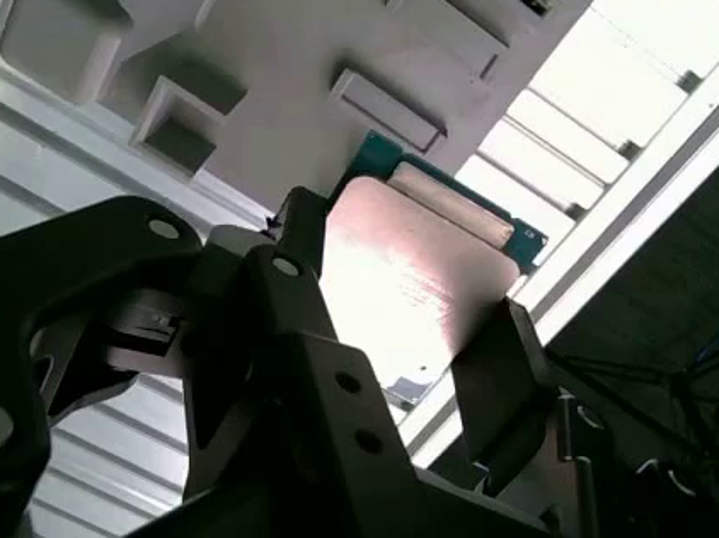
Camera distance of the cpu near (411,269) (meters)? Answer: 0.15
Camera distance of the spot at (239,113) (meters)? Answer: 0.34
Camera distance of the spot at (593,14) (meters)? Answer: 0.31
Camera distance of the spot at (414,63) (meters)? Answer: 0.32
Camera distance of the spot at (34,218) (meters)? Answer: 0.38
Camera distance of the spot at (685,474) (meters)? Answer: 0.11
